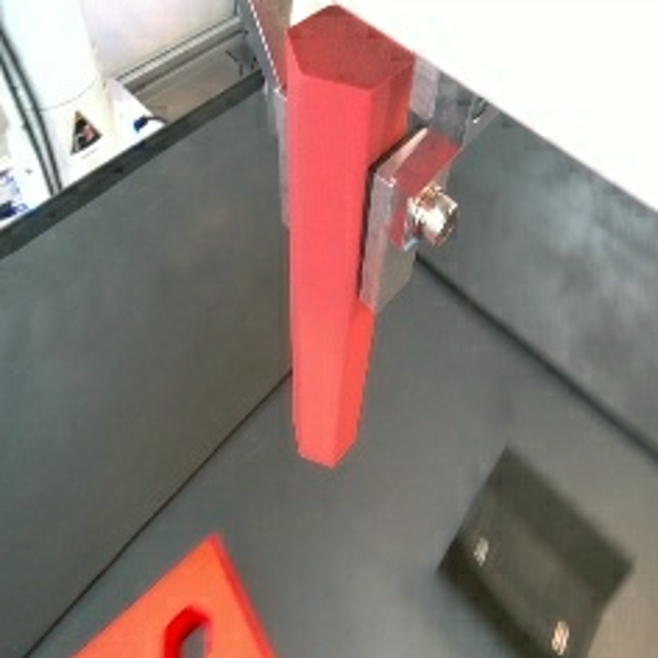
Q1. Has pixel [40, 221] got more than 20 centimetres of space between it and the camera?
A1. Yes.

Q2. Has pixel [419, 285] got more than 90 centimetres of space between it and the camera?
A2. No.

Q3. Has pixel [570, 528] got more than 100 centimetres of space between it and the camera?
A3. No.

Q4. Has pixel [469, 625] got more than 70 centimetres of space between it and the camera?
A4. No.

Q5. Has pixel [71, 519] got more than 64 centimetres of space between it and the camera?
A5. No.

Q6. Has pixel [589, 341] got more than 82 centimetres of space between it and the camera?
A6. No.

